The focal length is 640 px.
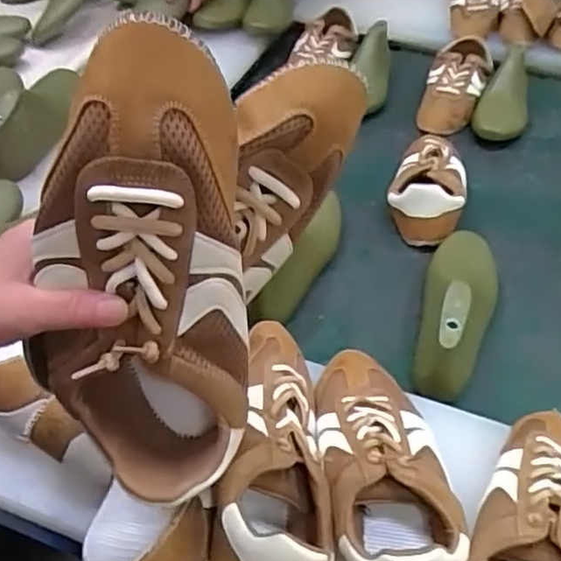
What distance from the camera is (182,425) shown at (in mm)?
421

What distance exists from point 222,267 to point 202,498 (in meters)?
0.25

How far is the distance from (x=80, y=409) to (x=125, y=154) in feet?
0.49

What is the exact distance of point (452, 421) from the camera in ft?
2.08

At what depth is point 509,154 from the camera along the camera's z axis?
105.9cm

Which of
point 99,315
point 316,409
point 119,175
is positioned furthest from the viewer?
point 316,409

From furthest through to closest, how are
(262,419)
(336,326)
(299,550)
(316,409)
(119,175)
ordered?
(336,326) → (316,409) → (262,419) → (299,550) → (119,175)

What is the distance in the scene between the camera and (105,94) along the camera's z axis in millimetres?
281

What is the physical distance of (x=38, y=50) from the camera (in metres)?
1.08

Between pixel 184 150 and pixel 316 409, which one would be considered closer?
pixel 184 150

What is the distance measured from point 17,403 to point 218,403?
27.2cm

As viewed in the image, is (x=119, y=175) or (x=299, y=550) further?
(x=299, y=550)

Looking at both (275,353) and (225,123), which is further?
(275,353)

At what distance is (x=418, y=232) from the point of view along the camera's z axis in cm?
86.7

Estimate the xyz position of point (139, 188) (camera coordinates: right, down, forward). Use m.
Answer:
(-0.064, -0.042, 0.292)

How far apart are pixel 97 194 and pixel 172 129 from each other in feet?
0.15

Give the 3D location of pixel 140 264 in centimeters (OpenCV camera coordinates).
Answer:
(-6.9, -0.8, 31.4)

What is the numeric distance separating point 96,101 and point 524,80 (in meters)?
1.03

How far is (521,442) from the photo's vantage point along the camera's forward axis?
0.55 meters

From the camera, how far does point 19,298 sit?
0.32 m

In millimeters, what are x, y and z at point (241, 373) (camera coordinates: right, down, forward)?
(-21, 52, 356)

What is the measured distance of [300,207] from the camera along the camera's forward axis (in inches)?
14.76

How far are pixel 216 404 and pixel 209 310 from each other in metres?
0.06
